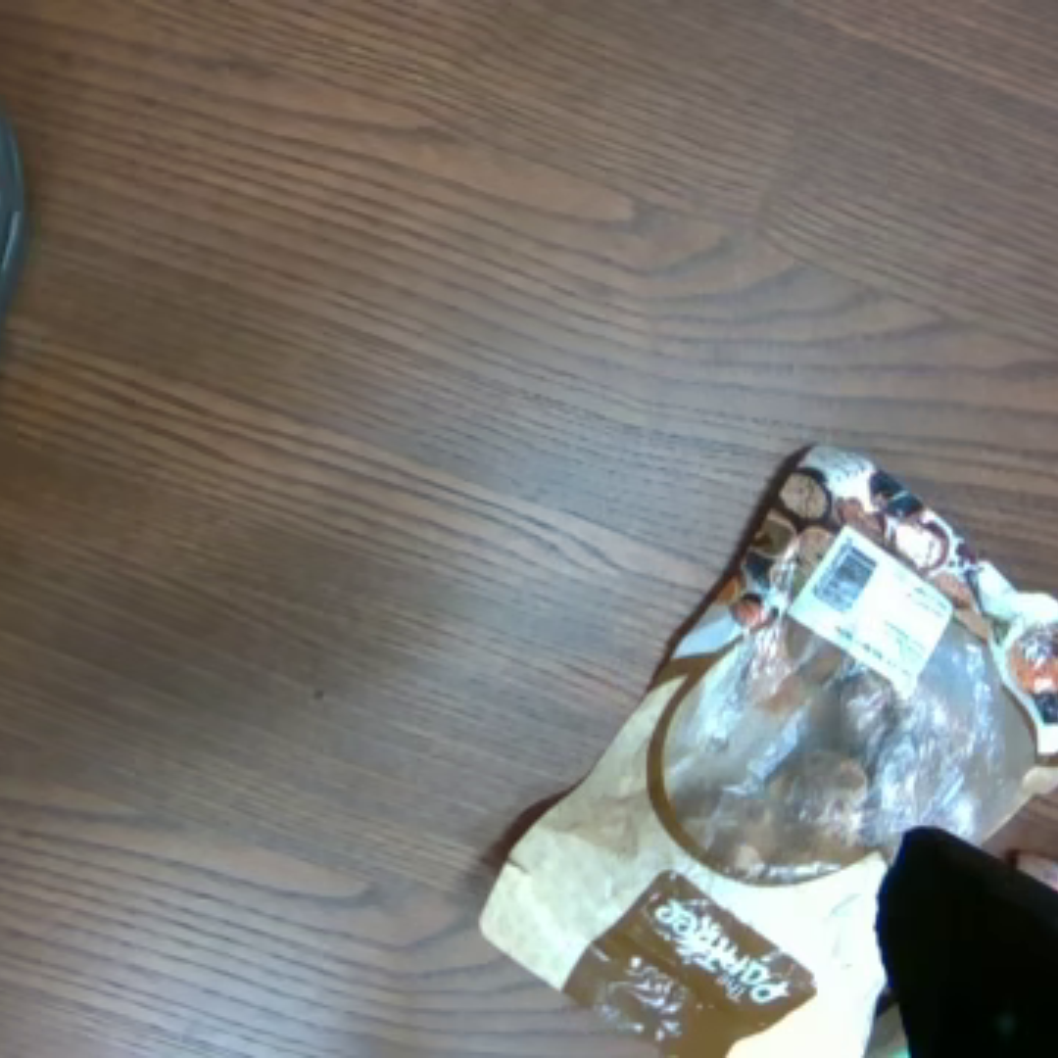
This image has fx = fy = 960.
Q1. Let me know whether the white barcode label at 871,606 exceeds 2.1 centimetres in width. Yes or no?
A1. yes

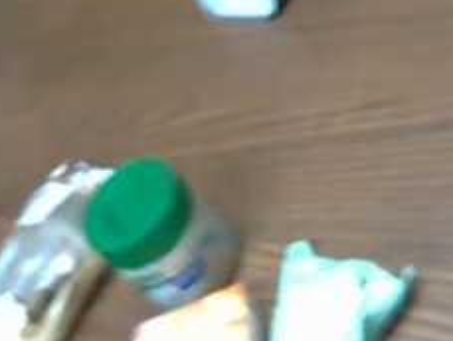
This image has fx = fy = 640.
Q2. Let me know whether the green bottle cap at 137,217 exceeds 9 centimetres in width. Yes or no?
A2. no

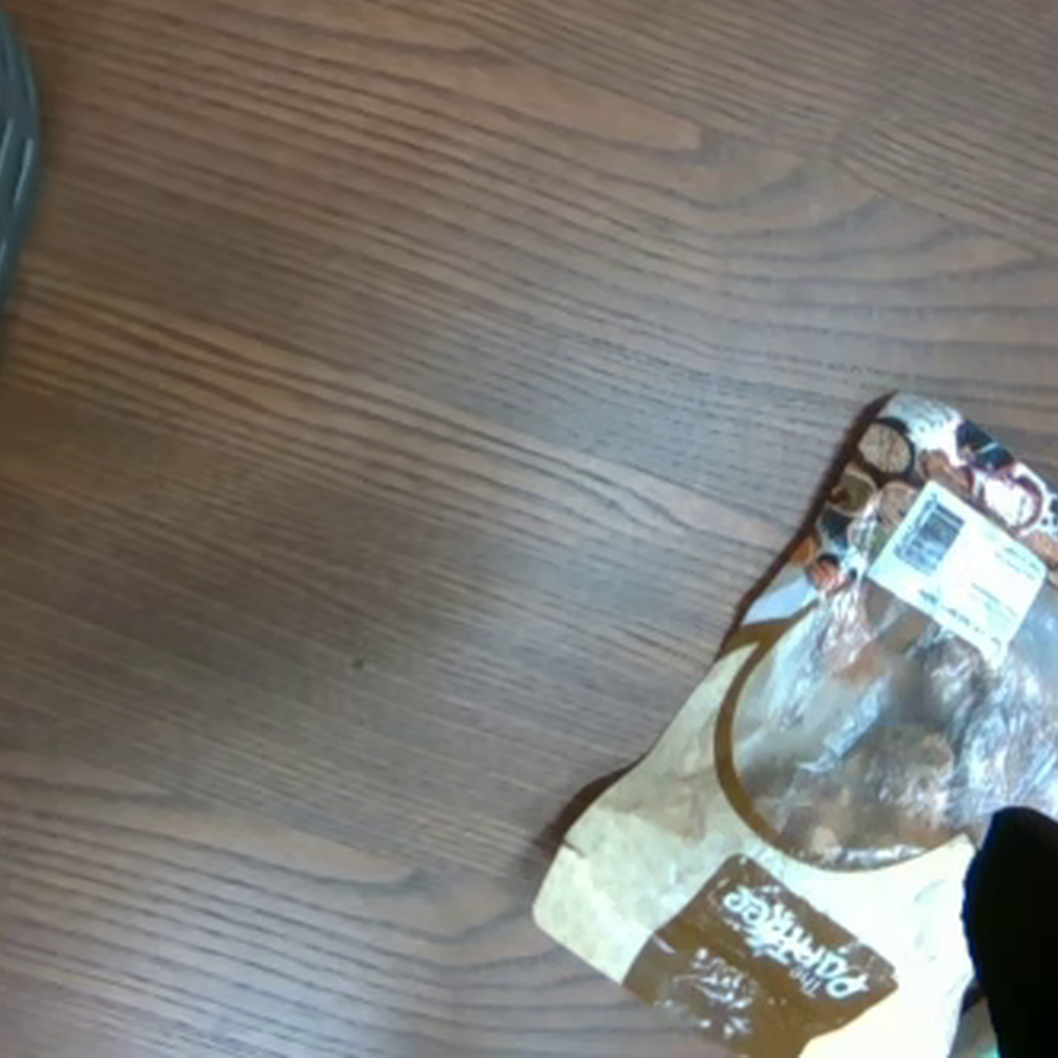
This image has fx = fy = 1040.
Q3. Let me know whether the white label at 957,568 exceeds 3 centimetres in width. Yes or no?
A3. yes

